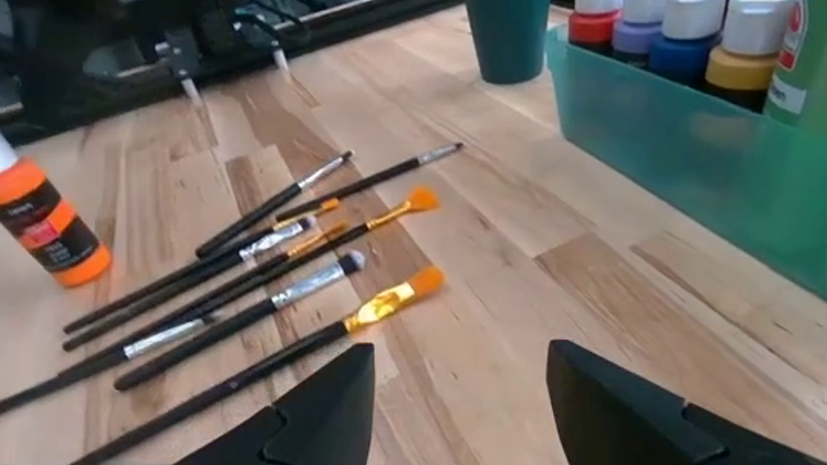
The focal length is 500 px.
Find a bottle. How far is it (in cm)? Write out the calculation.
Pixel: (12, 190)
Endpoints: (2, 223), (47, 179)
Apparent size = √((47 - 2)² + (223 - 179)²) = 63 px
Physical size ≈ 3.6 cm
Depth = focal length × physical size / apparent size = 500 × 3.6 / 63 = 28.6 cm
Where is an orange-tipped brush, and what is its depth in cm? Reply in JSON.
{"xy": [398, 297], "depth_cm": 24.5}
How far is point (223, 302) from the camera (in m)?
0.271
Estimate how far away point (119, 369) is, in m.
0.248
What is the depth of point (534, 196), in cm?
29.8
